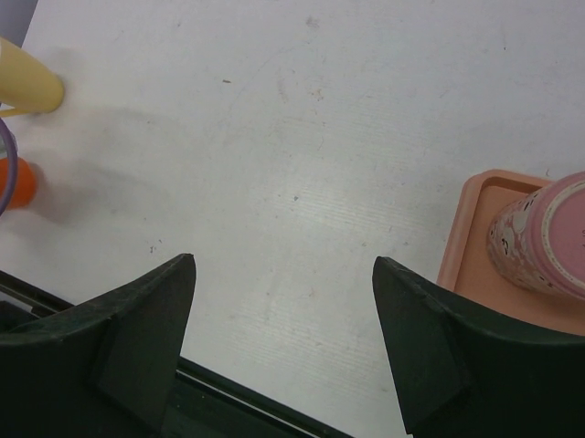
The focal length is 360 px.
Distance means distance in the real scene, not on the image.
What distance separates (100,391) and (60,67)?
2.084 feet

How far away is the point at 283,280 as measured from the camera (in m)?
0.409

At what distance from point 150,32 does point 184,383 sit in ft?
1.573

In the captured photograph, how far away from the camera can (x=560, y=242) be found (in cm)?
22.5

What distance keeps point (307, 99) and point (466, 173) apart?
198 millimetres

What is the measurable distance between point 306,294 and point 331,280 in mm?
32

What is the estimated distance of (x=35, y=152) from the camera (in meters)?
0.544

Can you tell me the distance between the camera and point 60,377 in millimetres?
62

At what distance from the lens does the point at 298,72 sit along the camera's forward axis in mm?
440

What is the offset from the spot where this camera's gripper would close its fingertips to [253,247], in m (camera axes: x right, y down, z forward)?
(-0.040, 0.017, 0.275)

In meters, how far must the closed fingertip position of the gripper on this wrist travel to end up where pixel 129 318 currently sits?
0.072

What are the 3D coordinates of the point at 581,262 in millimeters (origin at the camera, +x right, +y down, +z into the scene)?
(181, 28, 221)

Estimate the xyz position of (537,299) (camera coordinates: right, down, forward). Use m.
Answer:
(0.226, 0.075, 0.326)

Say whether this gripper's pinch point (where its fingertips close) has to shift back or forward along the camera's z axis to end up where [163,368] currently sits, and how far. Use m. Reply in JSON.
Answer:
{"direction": "back", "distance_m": 0.037}

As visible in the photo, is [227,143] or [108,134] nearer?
[227,143]

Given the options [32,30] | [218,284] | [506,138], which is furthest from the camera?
[32,30]

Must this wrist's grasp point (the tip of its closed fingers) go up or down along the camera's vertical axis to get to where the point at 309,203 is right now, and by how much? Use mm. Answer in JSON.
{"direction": "up", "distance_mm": 36}

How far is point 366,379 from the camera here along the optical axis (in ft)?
1.213

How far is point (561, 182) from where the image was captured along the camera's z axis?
232mm

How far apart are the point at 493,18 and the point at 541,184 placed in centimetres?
19.8

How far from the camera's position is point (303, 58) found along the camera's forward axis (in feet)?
1.445

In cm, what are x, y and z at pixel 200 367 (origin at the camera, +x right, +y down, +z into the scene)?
(-10.6, 17.7, 42.3)

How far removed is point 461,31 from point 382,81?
0.322 ft

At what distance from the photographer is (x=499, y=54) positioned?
1.239ft

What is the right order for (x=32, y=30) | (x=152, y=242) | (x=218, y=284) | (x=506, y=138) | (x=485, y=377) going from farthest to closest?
(x=32, y=30) > (x=152, y=242) > (x=218, y=284) > (x=506, y=138) > (x=485, y=377)

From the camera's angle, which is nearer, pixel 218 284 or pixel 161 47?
pixel 218 284

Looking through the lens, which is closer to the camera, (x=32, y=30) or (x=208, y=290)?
(x=208, y=290)
